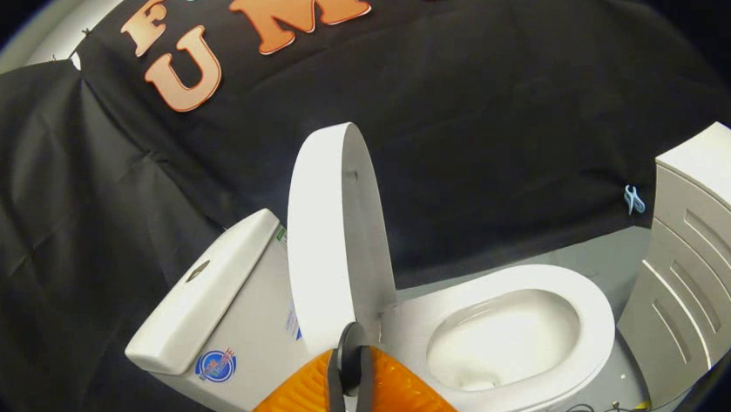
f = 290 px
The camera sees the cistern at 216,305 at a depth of 33 centimeters.
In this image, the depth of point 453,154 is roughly 107 centimeters.
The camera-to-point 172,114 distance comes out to 108 centimeters.
